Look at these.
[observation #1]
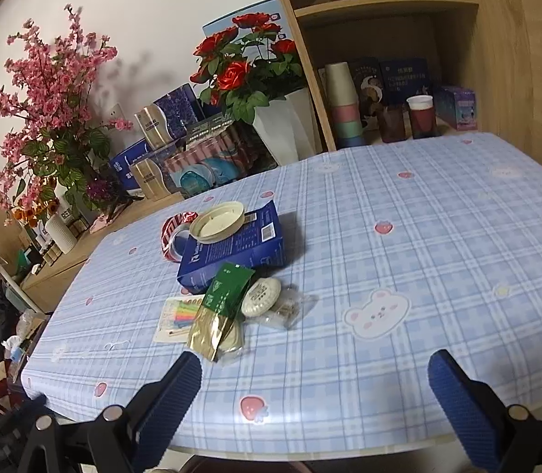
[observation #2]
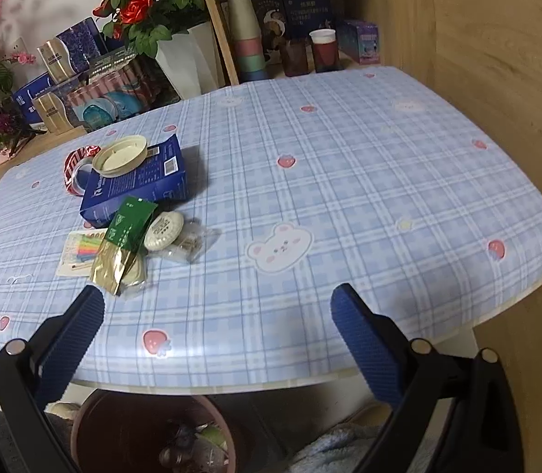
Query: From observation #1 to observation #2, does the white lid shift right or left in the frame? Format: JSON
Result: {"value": "left"}
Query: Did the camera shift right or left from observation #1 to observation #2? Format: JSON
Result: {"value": "right"}
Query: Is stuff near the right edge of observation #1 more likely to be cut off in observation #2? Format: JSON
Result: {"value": "no"}
